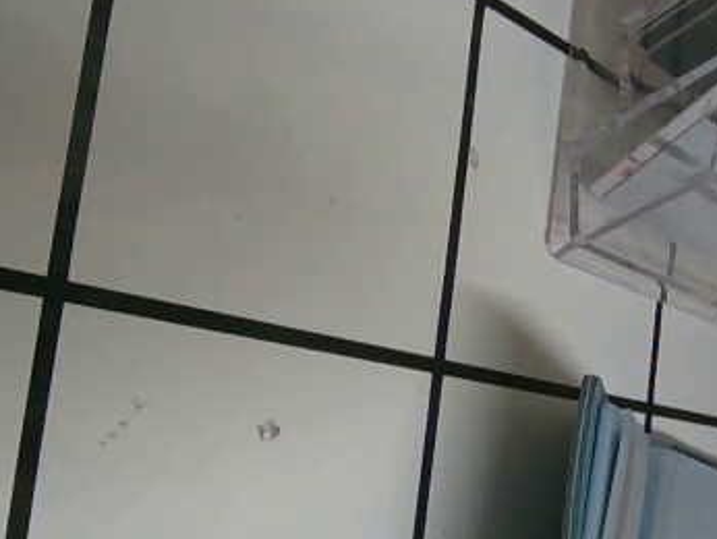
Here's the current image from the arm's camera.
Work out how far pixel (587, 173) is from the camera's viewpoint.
0.239 m
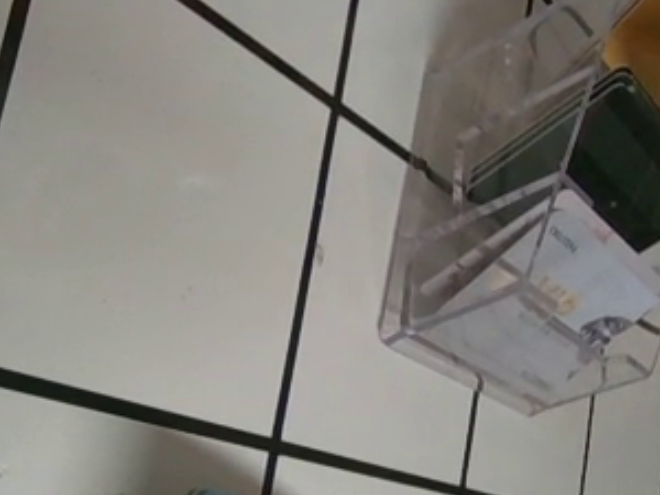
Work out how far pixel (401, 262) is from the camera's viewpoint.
0.275 m
